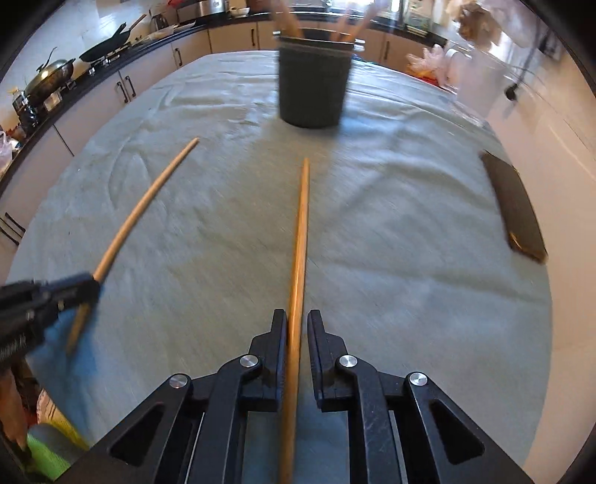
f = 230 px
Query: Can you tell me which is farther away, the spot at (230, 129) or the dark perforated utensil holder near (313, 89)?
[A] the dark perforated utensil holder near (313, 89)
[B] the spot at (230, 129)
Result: [B] the spot at (230, 129)
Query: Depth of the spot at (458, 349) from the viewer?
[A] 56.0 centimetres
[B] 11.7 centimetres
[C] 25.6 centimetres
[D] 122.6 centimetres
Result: [B] 11.7 centimetres
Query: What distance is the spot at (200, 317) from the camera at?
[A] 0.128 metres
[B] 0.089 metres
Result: [A] 0.128 metres
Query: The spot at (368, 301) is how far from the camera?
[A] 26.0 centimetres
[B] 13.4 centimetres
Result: [B] 13.4 centimetres
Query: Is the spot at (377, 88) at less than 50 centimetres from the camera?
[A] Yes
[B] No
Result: [A] Yes
